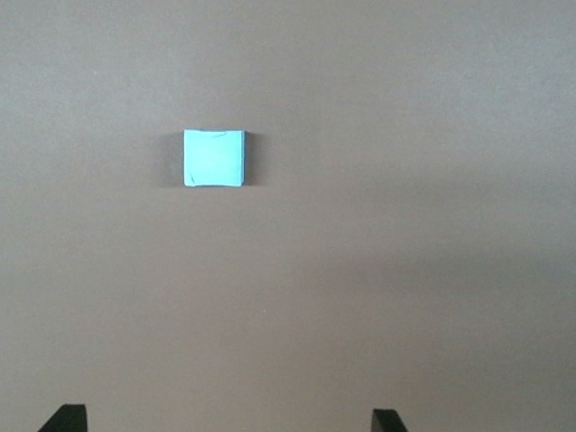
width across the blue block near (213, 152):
6.4 cm
